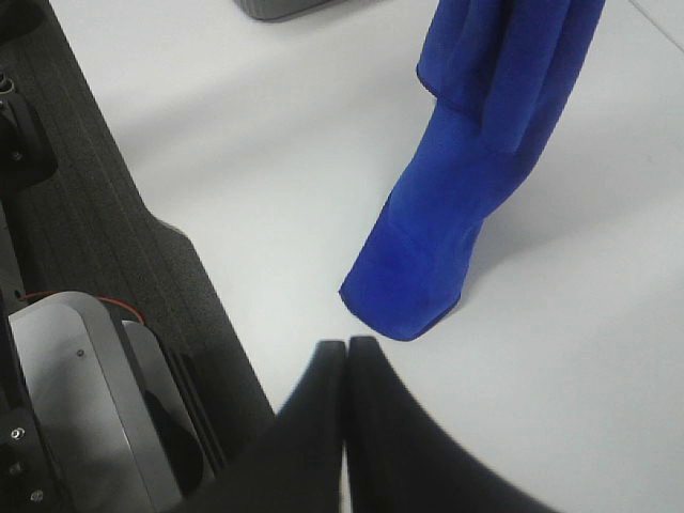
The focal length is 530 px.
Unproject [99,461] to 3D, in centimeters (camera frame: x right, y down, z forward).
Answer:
(-26.6, 24.5, 59.2)

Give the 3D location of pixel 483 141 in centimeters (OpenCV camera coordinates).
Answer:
(8.1, -5.5, 30.6)

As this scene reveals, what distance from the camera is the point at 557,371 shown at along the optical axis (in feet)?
1.548

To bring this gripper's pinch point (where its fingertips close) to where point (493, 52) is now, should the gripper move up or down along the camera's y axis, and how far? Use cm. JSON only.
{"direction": "up", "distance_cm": 12.5}

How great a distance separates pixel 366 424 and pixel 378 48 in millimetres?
566

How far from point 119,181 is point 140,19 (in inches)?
29.26

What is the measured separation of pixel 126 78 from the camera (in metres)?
0.576

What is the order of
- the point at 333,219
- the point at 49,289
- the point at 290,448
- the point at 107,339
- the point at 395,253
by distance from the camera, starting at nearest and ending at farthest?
the point at 290,448, the point at 395,253, the point at 333,219, the point at 107,339, the point at 49,289

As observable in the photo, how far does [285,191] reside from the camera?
1.744 feet

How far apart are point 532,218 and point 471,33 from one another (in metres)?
0.293

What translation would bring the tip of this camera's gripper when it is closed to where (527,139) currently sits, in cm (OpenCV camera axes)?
(10.4, -8.7, 18.2)

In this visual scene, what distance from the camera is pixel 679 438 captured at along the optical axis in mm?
453

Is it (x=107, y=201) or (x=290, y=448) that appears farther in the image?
(x=107, y=201)

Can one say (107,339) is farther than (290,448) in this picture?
Yes

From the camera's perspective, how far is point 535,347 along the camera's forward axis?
18.86 inches

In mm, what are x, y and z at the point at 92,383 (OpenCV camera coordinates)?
(-288, 168, 623)

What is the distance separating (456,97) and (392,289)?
182mm

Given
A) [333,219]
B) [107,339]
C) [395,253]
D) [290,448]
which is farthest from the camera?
[107,339]

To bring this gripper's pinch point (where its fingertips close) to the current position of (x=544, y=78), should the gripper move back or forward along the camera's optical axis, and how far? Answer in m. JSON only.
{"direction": "forward", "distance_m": 0.151}

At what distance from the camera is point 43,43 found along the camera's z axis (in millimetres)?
1417

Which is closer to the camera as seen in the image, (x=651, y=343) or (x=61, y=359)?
(x=651, y=343)

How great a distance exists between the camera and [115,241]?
1.220 metres

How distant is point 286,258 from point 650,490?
362mm

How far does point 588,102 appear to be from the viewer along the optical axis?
57.1 centimetres

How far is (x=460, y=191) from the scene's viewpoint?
1.116ft

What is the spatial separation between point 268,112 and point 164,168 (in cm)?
12.1

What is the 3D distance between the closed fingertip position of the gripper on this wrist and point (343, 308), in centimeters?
37.2
